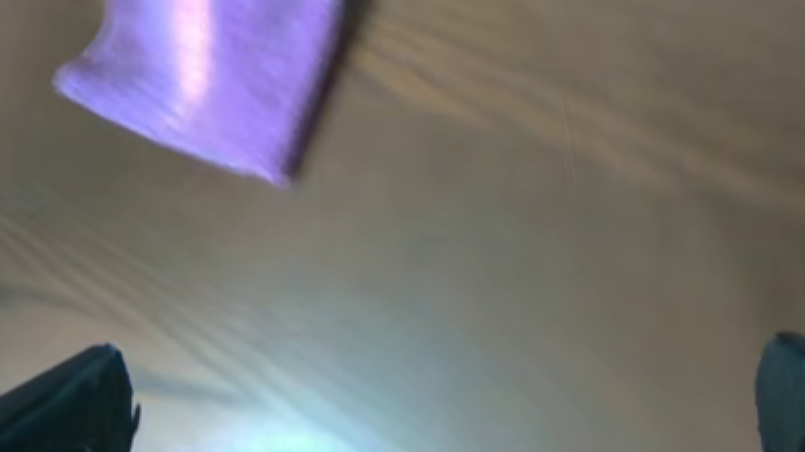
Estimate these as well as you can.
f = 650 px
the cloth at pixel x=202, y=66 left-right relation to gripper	left
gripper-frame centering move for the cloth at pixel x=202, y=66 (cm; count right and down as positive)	-12, 3
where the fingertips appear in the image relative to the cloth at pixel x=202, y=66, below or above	below
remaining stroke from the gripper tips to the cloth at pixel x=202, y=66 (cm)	26
